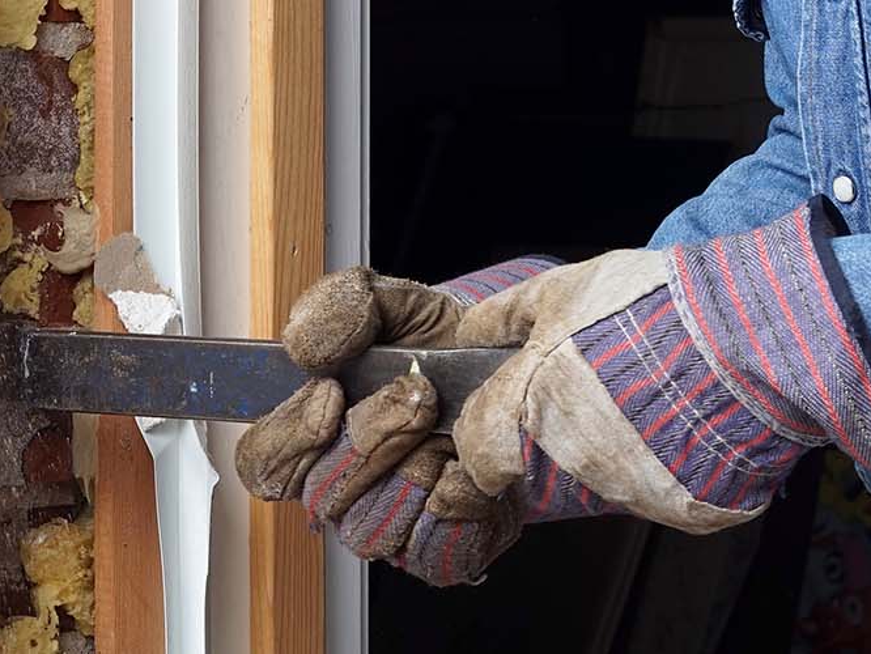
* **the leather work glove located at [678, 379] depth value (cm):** 90.9
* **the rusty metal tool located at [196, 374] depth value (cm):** 100.4
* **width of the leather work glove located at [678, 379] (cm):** 12.5
